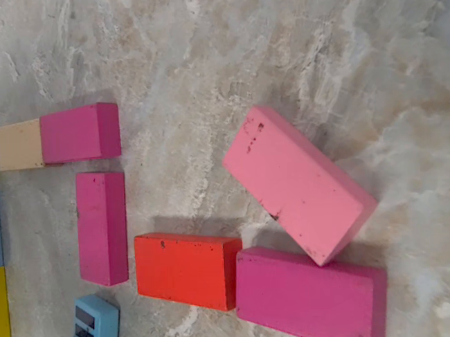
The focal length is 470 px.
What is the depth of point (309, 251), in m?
0.18
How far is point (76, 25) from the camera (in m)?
0.29
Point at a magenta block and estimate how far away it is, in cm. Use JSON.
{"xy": [323, 304], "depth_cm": 18.1}
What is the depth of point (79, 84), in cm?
29.3
